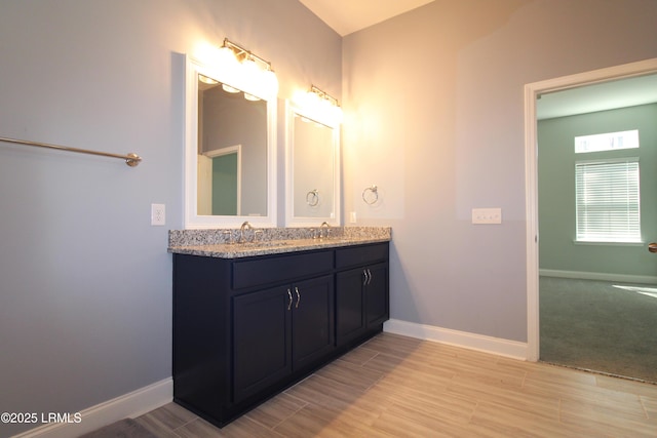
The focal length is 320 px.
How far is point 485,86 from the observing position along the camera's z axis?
2545 mm

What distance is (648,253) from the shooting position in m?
5.00

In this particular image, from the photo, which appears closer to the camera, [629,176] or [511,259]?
[511,259]

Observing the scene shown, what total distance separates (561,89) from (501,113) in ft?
1.27

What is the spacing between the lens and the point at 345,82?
3.30 meters

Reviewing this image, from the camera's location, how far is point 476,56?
8.45 ft

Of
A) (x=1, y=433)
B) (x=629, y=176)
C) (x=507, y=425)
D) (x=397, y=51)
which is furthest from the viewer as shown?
(x=629, y=176)

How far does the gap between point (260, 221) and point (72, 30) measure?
4.76ft

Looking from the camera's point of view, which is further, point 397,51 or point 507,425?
point 397,51

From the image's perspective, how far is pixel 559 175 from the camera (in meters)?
5.76

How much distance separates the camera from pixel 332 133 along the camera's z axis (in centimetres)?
319

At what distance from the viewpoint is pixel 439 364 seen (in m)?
2.29

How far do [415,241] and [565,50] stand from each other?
69.1 inches

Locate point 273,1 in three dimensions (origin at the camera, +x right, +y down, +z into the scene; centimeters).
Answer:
(-43, -172, 253)

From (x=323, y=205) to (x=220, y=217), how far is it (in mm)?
1167

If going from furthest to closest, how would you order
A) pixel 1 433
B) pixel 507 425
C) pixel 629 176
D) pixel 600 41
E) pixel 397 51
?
pixel 629 176, pixel 397 51, pixel 600 41, pixel 507 425, pixel 1 433

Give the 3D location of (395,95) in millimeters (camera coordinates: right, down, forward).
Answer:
(621, -1138, 2965)

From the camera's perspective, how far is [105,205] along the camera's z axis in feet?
5.18

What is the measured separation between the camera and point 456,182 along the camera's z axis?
105 inches

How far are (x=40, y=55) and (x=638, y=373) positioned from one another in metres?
3.78

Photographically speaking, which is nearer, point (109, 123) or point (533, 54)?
point (109, 123)

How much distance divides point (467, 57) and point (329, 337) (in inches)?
96.1

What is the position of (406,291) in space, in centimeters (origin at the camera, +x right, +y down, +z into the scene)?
(70, 66, 291)
